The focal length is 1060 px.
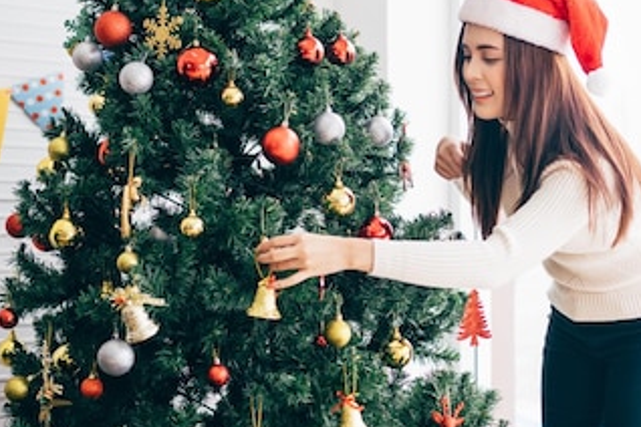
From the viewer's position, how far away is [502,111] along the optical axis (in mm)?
2132

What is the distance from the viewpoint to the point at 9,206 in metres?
3.02

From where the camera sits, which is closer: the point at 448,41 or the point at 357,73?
the point at 357,73

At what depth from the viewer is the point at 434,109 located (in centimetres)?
329

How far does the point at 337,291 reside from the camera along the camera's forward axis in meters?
1.92

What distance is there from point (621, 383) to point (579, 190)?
41cm

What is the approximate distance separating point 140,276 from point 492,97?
822 mm

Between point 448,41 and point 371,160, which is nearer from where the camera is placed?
point 371,160

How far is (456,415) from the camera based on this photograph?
6.20 ft

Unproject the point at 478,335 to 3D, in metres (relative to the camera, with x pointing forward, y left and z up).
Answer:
(2.18, -0.32, -0.25)

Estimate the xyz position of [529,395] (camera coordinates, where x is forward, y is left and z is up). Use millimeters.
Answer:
(3132, -614, -536)

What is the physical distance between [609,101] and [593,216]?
83 cm

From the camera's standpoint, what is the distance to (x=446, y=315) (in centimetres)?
203

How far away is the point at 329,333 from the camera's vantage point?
1853 mm

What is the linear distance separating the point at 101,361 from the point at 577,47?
1.08 meters

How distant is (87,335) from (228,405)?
0.94 ft

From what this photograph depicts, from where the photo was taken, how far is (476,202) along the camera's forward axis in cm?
225

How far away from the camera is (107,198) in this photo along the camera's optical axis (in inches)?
76.9

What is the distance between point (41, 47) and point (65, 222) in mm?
1300

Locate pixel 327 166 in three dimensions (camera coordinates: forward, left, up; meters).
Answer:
(1.92, -0.01, 0.09)

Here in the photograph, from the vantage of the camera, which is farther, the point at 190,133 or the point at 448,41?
the point at 448,41
